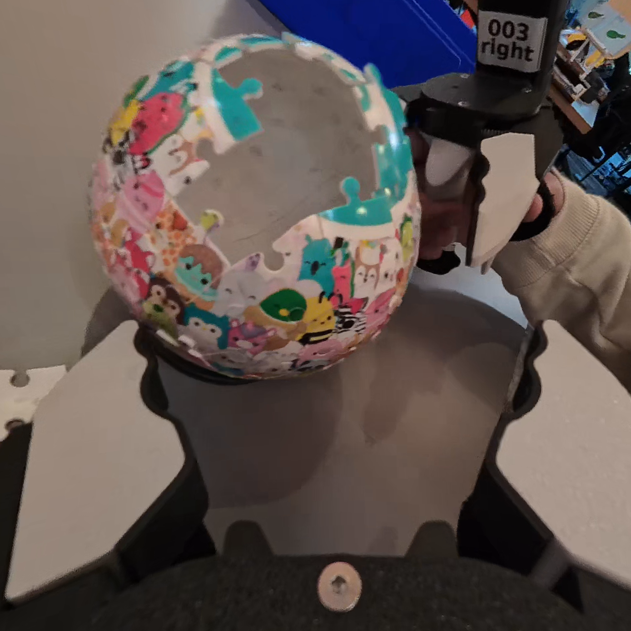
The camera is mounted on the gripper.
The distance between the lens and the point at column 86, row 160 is 22 cm.
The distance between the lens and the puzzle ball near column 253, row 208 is 10 cm.
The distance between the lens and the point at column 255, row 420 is 19 cm.
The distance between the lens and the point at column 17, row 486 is 7 cm.
